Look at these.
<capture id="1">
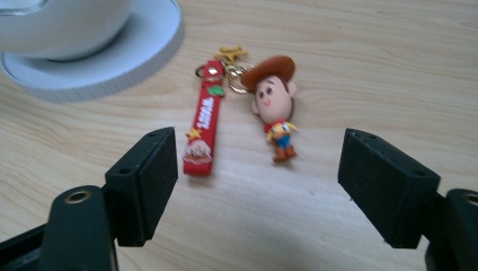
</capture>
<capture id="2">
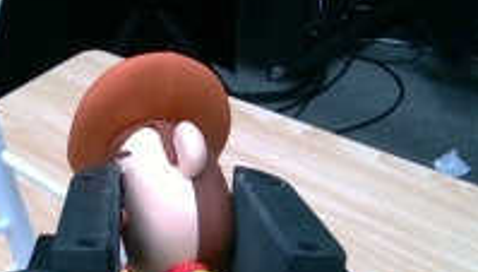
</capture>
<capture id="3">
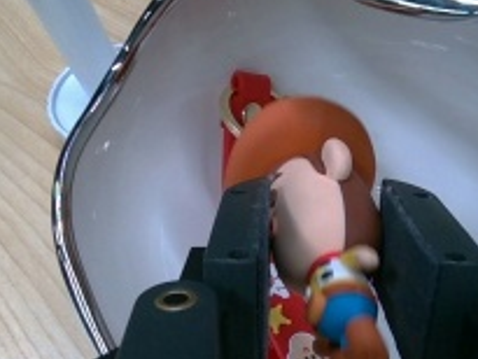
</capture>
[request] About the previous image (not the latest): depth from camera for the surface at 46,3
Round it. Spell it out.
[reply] one hundred sixteen centimetres
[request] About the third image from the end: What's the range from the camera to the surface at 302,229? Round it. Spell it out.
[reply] fourteen centimetres
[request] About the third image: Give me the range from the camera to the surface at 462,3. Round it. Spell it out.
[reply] nine centimetres
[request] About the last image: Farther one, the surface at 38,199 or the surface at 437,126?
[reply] the surface at 38,199
